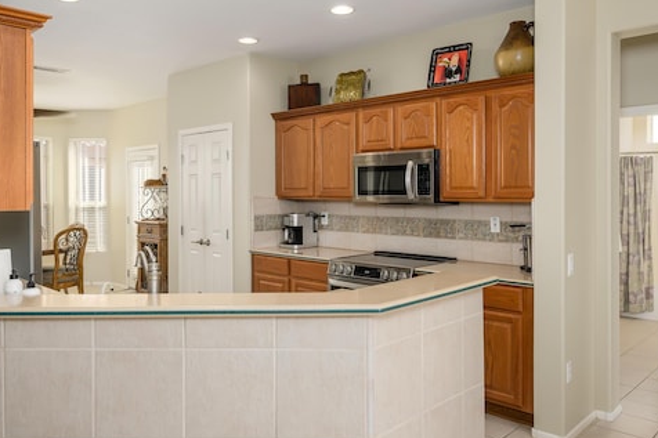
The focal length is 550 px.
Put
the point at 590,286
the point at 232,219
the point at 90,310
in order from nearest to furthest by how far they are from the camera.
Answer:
the point at 90,310, the point at 590,286, the point at 232,219

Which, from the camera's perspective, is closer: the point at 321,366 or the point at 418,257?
the point at 321,366

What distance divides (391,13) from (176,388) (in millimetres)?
3104

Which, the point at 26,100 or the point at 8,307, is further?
the point at 26,100

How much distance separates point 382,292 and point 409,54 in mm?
2994

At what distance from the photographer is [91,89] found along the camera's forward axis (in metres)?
6.55

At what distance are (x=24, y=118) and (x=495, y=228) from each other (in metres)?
3.20

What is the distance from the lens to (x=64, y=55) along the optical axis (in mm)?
4954

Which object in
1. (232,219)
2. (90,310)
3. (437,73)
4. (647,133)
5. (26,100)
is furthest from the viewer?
(647,133)

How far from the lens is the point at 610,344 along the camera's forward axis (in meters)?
3.66

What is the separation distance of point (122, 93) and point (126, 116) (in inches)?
42.2

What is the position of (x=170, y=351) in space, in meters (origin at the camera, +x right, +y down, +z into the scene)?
(-0.53, 0.45, 1.85)

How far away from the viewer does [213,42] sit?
15.1ft

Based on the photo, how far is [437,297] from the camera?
220 cm

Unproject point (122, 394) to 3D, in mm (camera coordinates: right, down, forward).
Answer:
(-698, 591, 1849)

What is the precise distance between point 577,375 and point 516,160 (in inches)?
53.1

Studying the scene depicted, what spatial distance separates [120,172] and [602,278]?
6.61m

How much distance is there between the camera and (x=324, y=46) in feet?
15.9

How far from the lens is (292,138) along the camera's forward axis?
5135 mm

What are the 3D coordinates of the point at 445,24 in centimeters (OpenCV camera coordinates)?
(90, -151, 430)

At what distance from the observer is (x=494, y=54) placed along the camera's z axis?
414 cm

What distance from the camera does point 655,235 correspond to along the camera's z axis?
6.31 m
